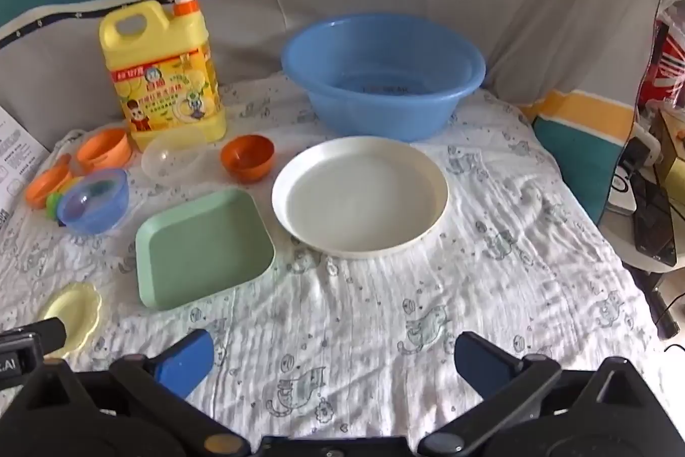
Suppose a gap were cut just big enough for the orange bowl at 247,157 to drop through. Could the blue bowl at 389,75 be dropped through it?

No

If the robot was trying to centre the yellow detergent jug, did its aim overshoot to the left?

No

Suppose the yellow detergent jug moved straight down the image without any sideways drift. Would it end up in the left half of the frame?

Yes

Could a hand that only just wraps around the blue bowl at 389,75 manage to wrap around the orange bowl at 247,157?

Yes

